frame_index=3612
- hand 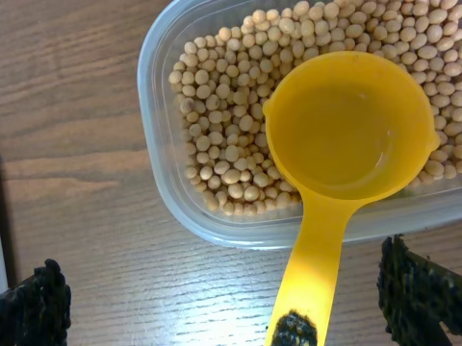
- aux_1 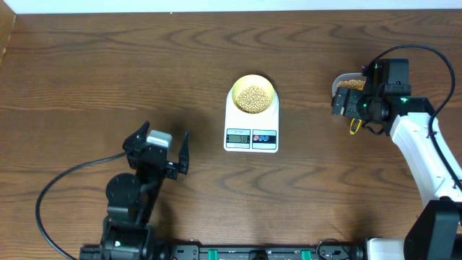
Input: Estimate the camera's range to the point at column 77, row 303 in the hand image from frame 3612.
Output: 22 cm
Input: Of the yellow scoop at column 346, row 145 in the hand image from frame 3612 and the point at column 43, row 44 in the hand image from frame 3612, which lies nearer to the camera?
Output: the yellow scoop at column 346, row 145 in the hand image from frame 3612
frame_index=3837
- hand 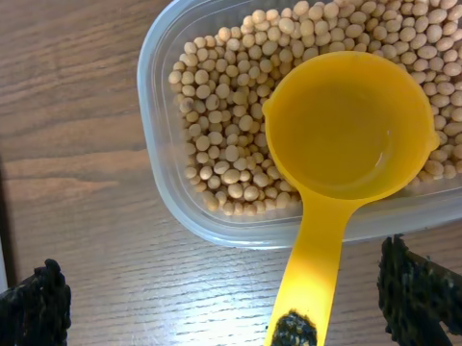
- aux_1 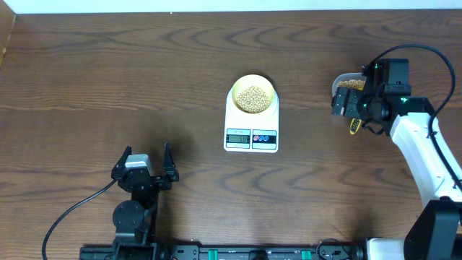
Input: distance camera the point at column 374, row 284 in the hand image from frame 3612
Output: 20 cm
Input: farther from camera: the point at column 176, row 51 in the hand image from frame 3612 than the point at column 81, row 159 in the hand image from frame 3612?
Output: no
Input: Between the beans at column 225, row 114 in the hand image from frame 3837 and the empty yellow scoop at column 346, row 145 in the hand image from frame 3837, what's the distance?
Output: 6 cm
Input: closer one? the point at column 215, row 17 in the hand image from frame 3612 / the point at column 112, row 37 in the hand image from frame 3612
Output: the point at column 215, row 17 in the hand image from frame 3612
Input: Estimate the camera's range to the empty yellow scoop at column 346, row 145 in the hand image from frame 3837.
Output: 15 cm
